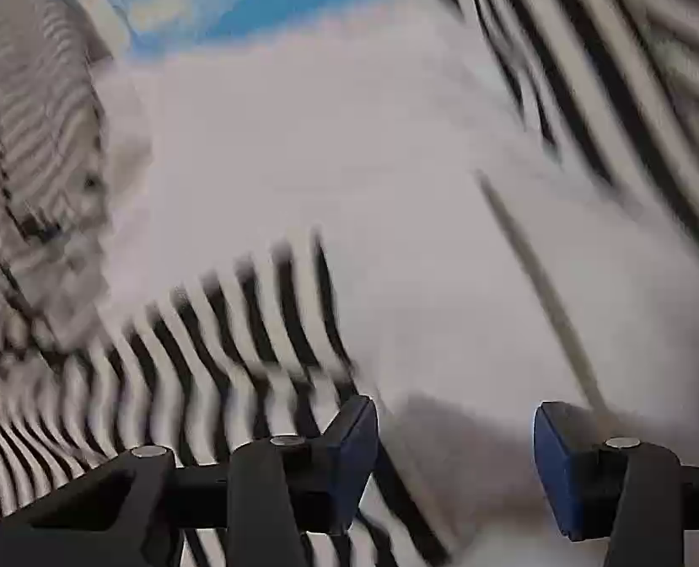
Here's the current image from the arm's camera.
Q: In this image, is pixel (x=545, y=309) over 10 centimeters away from the camera?
A: Yes
Q: Need depth of pixel (x=538, y=297) from the camera. (Unit: centimeters) Leave out the unit.
A: 18.2
Q: At what distance from the camera does pixel (x=462, y=525) appear? (Unit: centimeters) Leave out the unit.
A: 17.4
